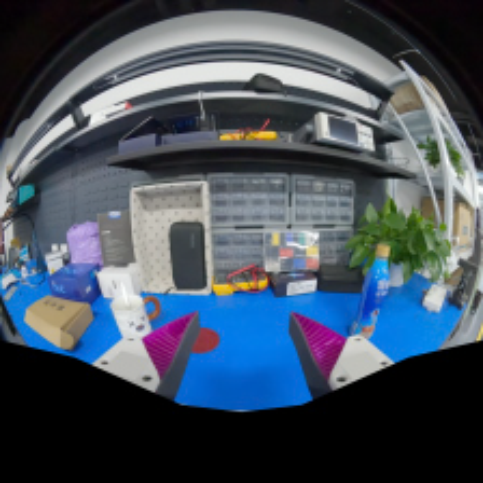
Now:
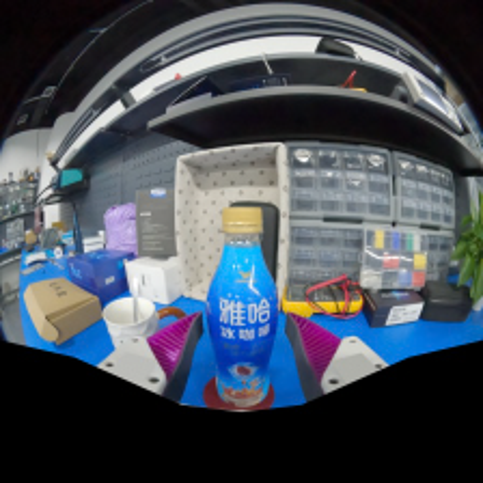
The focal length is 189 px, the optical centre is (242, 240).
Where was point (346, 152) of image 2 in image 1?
[252, 179]
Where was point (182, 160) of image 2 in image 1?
[134, 191]
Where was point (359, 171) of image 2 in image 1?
[261, 192]
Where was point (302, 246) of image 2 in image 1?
[222, 247]
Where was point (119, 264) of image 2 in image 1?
[91, 274]
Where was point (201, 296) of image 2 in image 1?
[156, 290]
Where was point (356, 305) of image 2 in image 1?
[263, 283]
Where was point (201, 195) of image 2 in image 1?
[147, 215]
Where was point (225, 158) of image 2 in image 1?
[165, 190]
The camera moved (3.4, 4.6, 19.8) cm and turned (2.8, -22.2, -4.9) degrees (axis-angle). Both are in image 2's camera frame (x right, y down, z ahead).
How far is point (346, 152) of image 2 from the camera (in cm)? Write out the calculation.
Match in image 1: (252, 179)
Lens distortion: too large to triangulate
Depth by eye: about 35.8 cm
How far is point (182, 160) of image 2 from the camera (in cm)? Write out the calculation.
Match in image 1: (134, 191)
Lens distortion: too large to triangulate
Depth by eye: about 40.2 cm
